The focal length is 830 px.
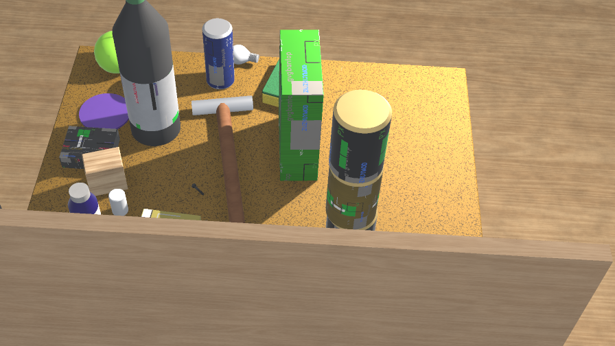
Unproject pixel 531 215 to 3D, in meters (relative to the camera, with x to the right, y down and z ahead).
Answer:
(0.695, 0.133, 2.589)

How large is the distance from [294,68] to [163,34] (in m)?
0.212

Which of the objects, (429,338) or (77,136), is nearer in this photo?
(429,338)

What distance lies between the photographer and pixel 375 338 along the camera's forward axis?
0.965 meters

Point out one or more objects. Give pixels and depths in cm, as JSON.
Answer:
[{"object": "bulb", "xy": [244, 55], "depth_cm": 158.2}, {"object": "coaster", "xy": [104, 111], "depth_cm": 151.3}, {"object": "cylinder", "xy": [118, 202], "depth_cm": 134.2}, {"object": "can", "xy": [359, 136], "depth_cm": 103.1}]

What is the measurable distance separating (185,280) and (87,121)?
69.9 cm

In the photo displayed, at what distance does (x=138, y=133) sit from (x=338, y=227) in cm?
44.6

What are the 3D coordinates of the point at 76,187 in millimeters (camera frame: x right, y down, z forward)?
(-353, 23, 1276)

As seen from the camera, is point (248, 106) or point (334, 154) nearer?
point (334, 154)

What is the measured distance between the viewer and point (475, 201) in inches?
55.92

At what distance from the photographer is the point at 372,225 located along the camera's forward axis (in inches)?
47.67

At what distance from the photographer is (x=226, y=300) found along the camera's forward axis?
91.3 centimetres

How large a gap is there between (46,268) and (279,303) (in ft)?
0.819

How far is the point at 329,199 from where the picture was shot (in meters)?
1.174

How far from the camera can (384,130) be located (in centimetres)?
103.9

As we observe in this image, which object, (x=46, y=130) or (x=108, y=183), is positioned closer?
(x=108, y=183)

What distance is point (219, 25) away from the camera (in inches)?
58.08

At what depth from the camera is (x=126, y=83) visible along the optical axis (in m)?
1.364
